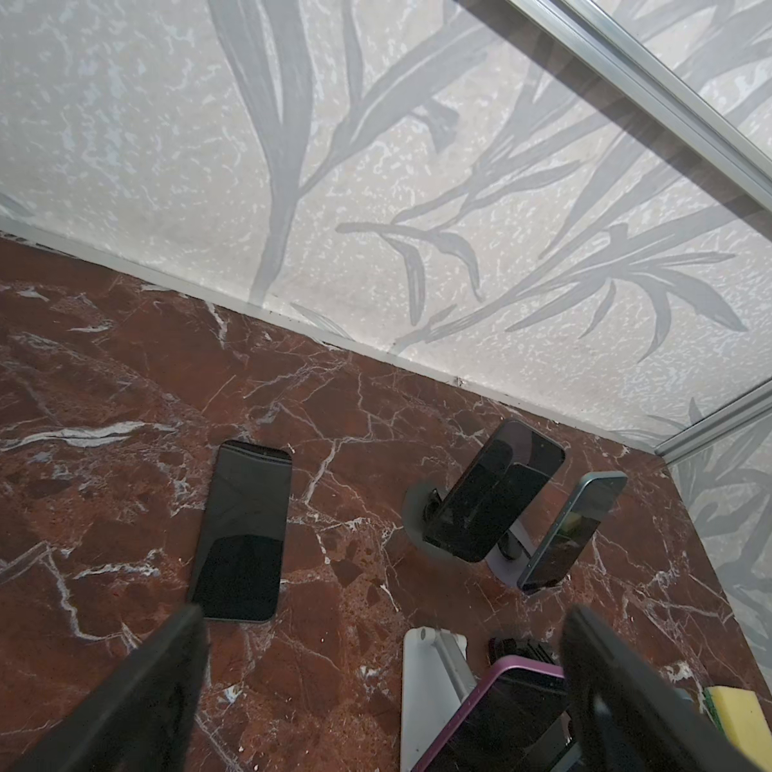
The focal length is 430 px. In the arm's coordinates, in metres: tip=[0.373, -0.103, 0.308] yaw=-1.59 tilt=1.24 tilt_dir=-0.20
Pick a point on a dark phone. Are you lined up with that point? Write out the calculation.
Dark phone: at (234, 588)
Where the gripper would land, going straight down: (172, 750)
Gap right in the picture ≈ 0.018 m
Gap up in the picture ≈ 0.096 m
Picture right, in the arm's axes = (cos(yaw), sin(yaw)) = (cos(-1.59), sin(-1.59)) = (-0.019, -1.000)
Picture up, in the arm's axes = (-sin(yaw), cos(yaw)) = (1.000, -0.019)
Move = gap right × picture right + gap up × picture up = 0.018 × (-0.019, -1.000) + 0.096 × (1.000, -0.019) = (0.096, -0.020) m
Goal = tip + move = (0.373, -0.103) + (0.096, -0.020) = (0.469, -0.123) m
Distance to move = √(0.096² + (-0.020)²) = 0.098 m
Lined up (within 0.02 m)? 0.098 ≥ 0.02, so no
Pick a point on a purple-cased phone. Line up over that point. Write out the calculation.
Purple-cased phone: at (509, 663)
Where the gripper would land, going straight down: (172, 750)
Gap right in the picture ≈ 0.171 m
Gap up in the picture ≈ 0.034 m
Picture right, in the arm's axes = (cos(yaw), sin(yaw)) = (cos(-1.59), sin(-1.59)) = (-0.019, -1.000)
Picture up, in the arm's axes = (-sin(yaw), cos(yaw)) = (1.000, -0.019)
Move = gap right × picture right + gap up × picture up = 0.171 × (-0.019, -1.000) + 0.034 × (1.000, -0.019) = (0.031, -0.172) m
Goal = tip + move = (0.373, -0.103) + (0.031, -0.172) = (0.404, -0.275) m
Distance to move = √(0.031² + (-0.172)²) = 0.175 m
Lined up already (within 0.02 m)? 0.175 ≥ 0.02, so no
